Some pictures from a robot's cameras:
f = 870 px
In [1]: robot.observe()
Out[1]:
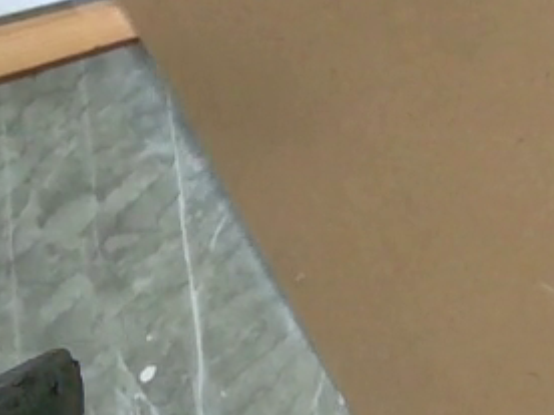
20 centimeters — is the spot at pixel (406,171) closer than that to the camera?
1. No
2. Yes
1
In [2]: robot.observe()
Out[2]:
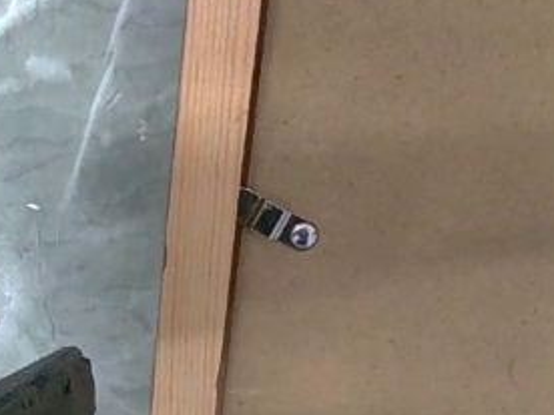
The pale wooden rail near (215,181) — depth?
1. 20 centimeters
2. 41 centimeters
1
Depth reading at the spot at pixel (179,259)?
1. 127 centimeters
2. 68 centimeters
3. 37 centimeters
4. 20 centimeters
4
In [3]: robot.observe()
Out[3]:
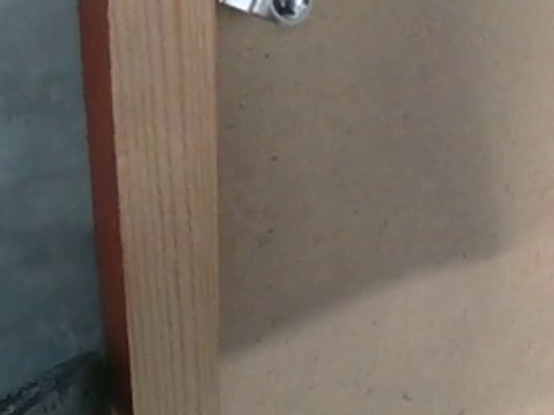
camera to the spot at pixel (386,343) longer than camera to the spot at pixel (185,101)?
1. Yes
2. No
1
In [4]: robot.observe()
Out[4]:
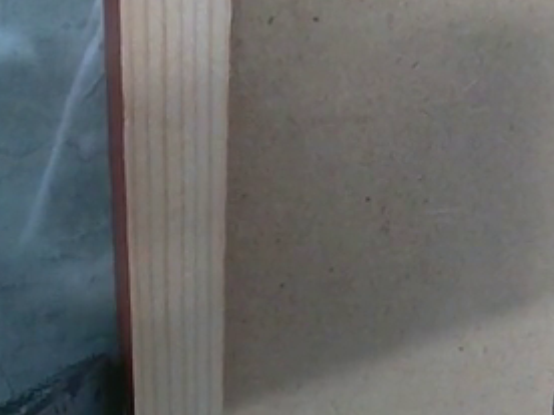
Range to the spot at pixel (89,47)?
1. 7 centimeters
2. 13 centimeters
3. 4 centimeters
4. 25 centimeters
2
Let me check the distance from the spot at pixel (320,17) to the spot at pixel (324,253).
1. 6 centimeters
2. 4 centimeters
2
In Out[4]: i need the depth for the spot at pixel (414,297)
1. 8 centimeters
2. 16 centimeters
2
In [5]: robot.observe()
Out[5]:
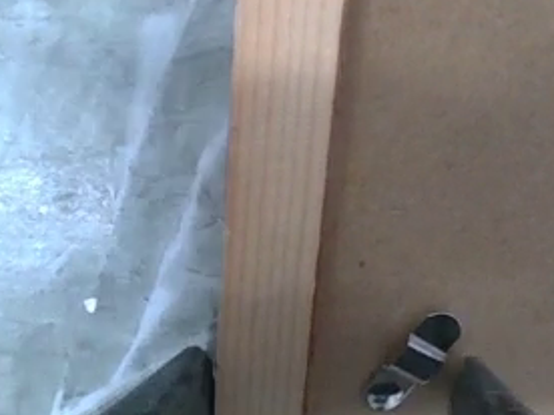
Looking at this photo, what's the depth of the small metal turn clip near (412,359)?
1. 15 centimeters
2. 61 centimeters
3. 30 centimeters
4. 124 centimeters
1
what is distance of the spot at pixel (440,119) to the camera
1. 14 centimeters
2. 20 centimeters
1
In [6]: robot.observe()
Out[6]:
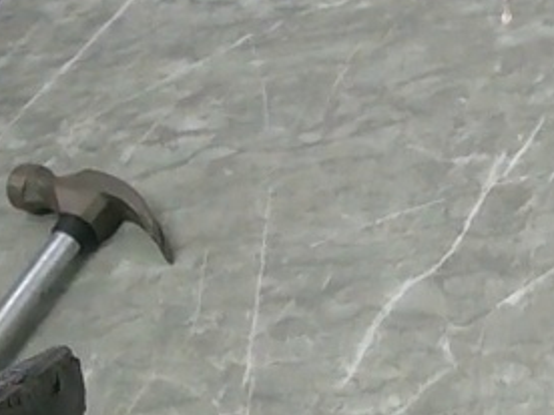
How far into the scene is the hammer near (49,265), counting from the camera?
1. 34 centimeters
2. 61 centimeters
1
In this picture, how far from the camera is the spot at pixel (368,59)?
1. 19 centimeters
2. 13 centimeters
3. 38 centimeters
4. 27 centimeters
3
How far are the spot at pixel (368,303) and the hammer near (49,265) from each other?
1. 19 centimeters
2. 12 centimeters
2
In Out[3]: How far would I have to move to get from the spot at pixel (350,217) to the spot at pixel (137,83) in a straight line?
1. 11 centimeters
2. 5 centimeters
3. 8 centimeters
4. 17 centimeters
2
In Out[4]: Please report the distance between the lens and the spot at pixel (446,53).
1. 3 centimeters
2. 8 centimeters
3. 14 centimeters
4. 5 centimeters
3
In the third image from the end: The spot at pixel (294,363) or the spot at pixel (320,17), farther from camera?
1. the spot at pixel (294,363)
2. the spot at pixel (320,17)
1
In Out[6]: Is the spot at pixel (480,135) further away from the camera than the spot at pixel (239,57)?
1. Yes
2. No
2
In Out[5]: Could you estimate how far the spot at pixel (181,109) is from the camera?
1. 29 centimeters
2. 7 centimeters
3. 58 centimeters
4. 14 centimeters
4
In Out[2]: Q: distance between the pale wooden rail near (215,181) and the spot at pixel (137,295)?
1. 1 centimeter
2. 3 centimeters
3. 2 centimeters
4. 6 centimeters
2
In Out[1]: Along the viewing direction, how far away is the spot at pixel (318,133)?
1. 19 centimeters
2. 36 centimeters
2
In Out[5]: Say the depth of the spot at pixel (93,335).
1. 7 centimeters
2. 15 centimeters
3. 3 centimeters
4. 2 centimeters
2
